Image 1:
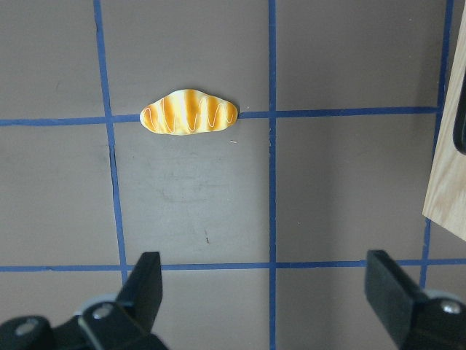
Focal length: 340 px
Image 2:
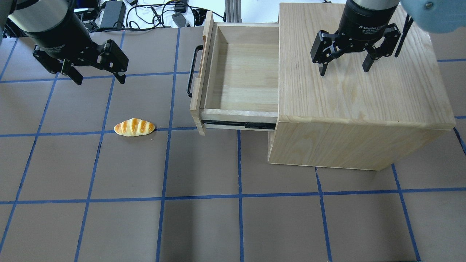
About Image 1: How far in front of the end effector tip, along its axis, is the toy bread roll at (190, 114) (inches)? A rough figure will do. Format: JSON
{"result_in": 13}
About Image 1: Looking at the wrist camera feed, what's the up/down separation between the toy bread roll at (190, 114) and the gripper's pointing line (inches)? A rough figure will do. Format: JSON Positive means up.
{"up_in": 2}
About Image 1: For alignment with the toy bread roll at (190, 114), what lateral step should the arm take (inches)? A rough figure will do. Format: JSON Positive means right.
{"right_in": -3}
